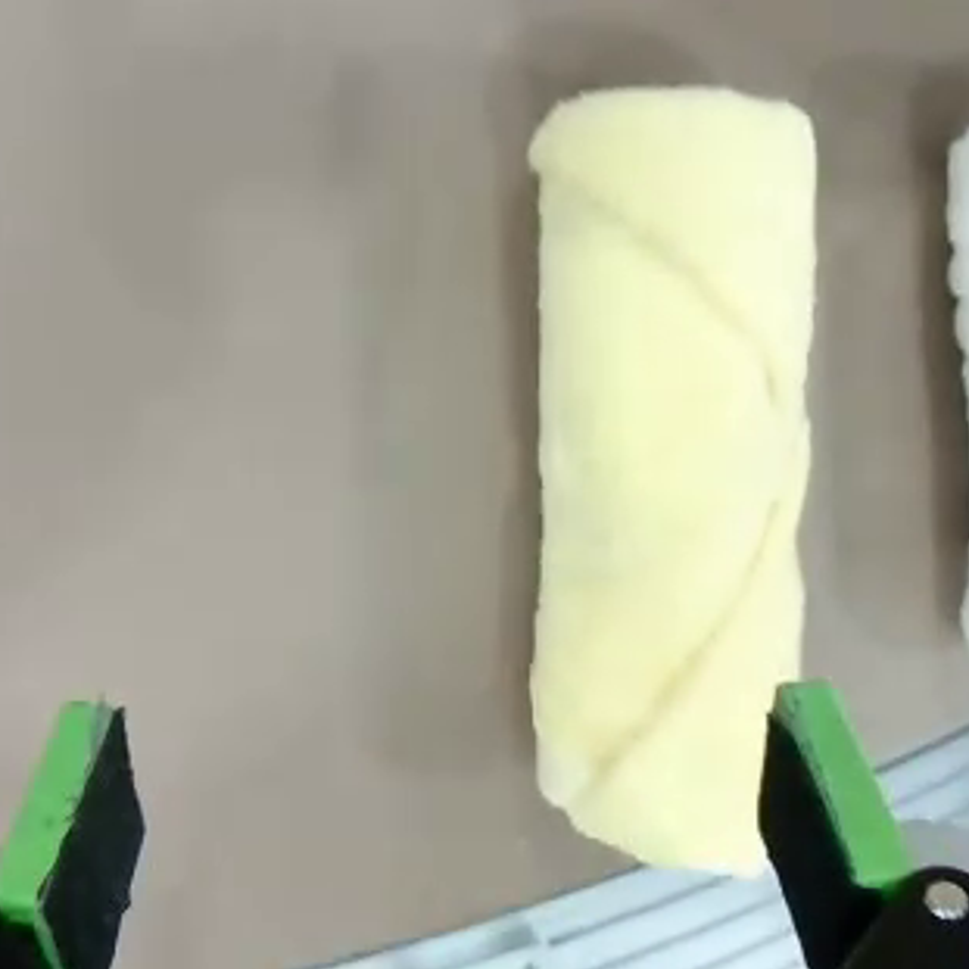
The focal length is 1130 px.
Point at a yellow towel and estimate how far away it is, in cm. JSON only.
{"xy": [674, 465], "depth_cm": 28.8}
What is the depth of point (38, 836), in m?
0.11
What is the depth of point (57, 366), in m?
0.30
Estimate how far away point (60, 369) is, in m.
0.30
